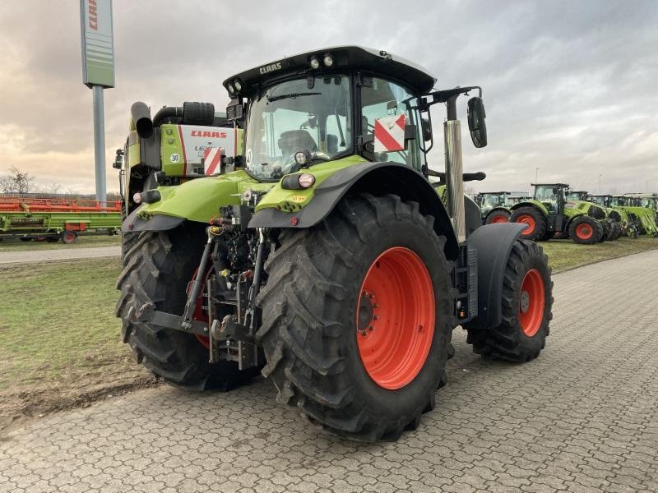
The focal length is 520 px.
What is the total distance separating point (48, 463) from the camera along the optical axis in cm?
284

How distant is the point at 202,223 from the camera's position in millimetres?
3865

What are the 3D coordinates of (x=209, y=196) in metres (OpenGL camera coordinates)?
(-0.84, 0.35, -3.66)

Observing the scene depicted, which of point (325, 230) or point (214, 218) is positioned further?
point (214, 218)

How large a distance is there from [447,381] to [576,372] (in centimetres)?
133

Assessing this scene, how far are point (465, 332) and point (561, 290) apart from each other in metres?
3.94

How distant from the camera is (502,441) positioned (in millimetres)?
3100

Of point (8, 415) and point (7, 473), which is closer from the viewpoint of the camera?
point (7, 473)

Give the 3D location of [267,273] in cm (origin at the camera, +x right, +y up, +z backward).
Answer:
(-34, -15, -291)

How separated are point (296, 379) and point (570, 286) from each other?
8326mm

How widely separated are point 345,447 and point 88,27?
104 ft

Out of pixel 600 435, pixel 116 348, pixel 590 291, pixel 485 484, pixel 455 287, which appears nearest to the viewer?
pixel 485 484

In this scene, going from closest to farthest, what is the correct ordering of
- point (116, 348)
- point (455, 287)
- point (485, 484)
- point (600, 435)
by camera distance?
point (485, 484)
point (600, 435)
point (455, 287)
point (116, 348)

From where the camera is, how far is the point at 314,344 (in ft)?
8.86

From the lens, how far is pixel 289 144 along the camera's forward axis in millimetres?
3742

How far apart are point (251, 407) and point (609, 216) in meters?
24.5

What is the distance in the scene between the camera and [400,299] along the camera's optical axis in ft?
11.9

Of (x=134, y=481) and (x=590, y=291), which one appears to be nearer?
(x=134, y=481)

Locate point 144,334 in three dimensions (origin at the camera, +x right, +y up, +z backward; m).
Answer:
(-1.27, -0.60, -3.60)

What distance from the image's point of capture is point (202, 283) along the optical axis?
366cm

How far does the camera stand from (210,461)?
2.86m

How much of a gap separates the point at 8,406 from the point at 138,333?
1.02 m

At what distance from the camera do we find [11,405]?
3.60 m
